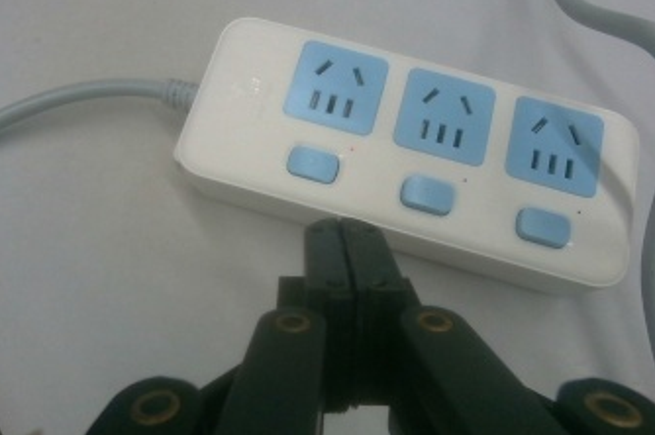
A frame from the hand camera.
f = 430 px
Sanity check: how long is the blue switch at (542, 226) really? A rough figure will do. Roughly 0.02 meters at its longest.
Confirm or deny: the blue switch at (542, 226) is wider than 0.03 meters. nope
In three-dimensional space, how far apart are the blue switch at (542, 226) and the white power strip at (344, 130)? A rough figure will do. Roughly 0.08 meters in a straight line.
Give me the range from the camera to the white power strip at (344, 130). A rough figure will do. 0.16 meters, roughly.
